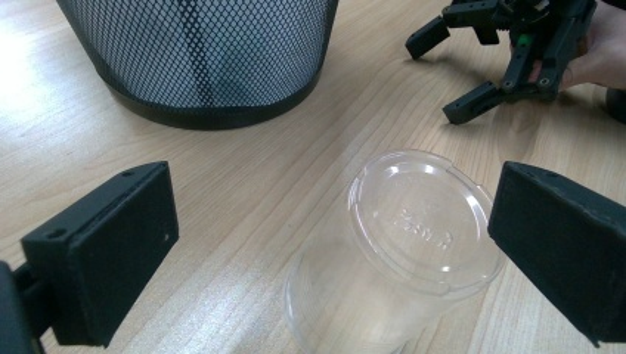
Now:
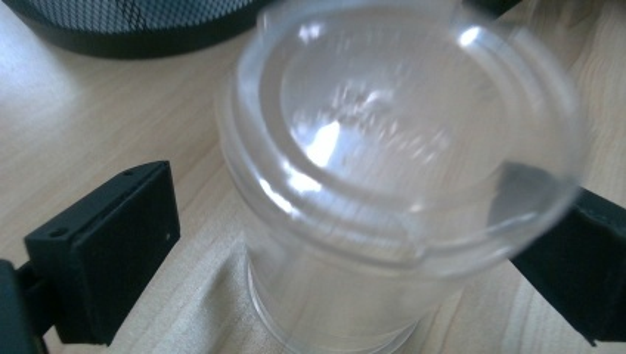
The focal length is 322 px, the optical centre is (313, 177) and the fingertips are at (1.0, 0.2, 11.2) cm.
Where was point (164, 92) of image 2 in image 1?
[219, 158]
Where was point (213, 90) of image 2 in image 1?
[257, 160]
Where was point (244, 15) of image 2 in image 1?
[286, 103]
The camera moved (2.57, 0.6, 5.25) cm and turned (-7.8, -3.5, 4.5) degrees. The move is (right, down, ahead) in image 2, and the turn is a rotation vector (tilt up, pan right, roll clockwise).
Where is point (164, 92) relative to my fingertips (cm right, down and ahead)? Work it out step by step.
Same point in image 1: (219, 158)
Lens distortion: small
With the camera's turn undone = (219, 158) rotated by (7.8, 3.5, -4.5) degrees = (236, 121)
Shift in x = 236 − 164 = 72 px
Pixels from centre = 236 − 313 = -77 px
Depth = (focal length × move right − pixels from centre × move ahead) ÷ shift = (322 × 2.57 − (-77) × 5.25) ÷ 72 = (827.54 − (-404.25)) ÷ 72 = 1231.79 ÷ 72 = 17.1 cm
Right of the camera = (x − centre x) × depth ÷ focal length = (164 − 313) × 17.1 ÷ 322 = -7.9 cm
Down from the camera = (y − centre y) × depth ÷ focal length = (92 − 177) × 17.1 ÷ 322 = -4.5 cm
From the fingertips = (right, down, depth) − fingertips = (-7.9, -4.5, 17.1) − (1.0, 0.2, 11.2) = (-8.9, -4.7, 5.9) cm
Between the fingers? no
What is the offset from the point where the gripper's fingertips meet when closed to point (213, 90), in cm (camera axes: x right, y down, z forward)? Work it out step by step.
Same point in image 1: (257, 160)
Lens distortion: small
With the camera's turn undone = (257, 160) rotated by (7.8, 3.5, -4.5) degrees = (273, 120)
Shift in x = 273 − 213 = 60 px
Pixels from centre = 273 − 313 = -40 px
Depth = (focal length × move right − pixels from centre × move ahead) ÷ shift = (322 × 2.57 − (-40) × 5.25) ÷ 60 = (827.54 − (-210)) ÷ 60 = 1037.54 ÷ 60 = 17.3 cm
Right of the camera = (x − centre x) × depth ÷ focal length = (213 − 313) × 17.3 ÷ 322 = -5.4 cm
Down from the camera = (y − centre y) × depth ÷ focal length = (90 − 177) × 17.3 ÷ 322 = -4.7 cm
From the fingertips = (right, down, depth) − fingertips = (-5.4, -4.7, 17.3) − (1.0, 0.2, 11.2) = (-6.4, -4.9, 6.1) cm
Between the fingers? no
